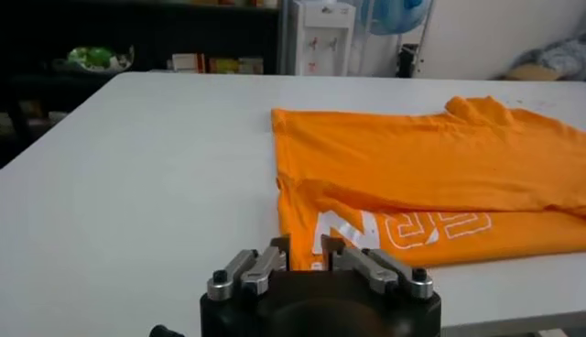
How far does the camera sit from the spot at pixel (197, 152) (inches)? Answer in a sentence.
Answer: The estimated depth of the spot at pixel (197, 152) from the camera is 15.5 in.
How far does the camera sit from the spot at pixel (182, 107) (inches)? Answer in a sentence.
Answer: The estimated depth of the spot at pixel (182, 107) from the camera is 20.2 in.
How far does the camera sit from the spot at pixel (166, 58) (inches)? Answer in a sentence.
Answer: The estimated depth of the spot at pixel (166, 58) from the camera is 69.4 in.
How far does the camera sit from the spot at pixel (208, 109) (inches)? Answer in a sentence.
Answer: The estimated depth of the spot at pixel (208, 109) from the camera is 20.2 in.
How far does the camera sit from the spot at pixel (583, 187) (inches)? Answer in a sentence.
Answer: The estimated depth of the spot at pixel (583, 187) from the camera is 14.9 in.
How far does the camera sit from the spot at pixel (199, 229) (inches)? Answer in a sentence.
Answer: The estimated depth of the spot at pixel (199, 229) from the camera is 11.1 in.
